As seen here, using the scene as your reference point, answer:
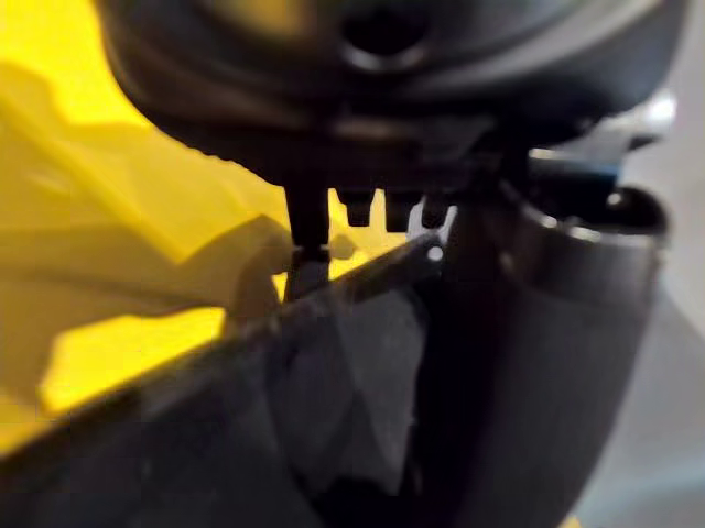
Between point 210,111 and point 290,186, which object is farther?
point 290,186

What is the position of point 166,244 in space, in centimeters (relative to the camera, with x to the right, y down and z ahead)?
(-5.8, -1.1, 9.4)

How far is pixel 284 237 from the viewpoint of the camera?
0.450ft

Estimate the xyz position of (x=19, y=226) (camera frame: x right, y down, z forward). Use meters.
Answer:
(-0.075, -0.012, 0.069)

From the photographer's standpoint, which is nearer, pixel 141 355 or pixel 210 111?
pixel 210 111

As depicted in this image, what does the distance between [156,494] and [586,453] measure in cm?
6.6

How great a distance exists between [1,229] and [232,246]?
5.5cm

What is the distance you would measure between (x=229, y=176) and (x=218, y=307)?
0.185ft

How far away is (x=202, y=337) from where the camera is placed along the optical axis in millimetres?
90

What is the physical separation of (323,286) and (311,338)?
0.016m

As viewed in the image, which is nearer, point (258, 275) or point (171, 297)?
point (171, 297)

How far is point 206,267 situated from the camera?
3.97 inches

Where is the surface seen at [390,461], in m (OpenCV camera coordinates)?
(0.006, 0.047, 0.087)

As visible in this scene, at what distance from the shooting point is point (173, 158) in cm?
10.8

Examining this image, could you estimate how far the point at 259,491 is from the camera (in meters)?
0.062

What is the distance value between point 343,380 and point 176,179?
83 millimetres

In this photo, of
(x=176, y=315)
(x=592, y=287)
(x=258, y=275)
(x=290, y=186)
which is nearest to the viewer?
(x=592, y=287)

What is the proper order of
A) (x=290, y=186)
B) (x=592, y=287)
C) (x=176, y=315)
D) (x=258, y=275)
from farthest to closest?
(x=258, y=275), (x=176, y=315), (x=290, y=186), (x=592, y=287)

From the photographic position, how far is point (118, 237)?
85 millimetres

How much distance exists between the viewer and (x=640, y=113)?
4.8 cm

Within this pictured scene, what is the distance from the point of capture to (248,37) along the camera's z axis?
0.125ft

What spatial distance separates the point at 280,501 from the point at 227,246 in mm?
77

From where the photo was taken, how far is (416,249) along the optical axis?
0.351 ft
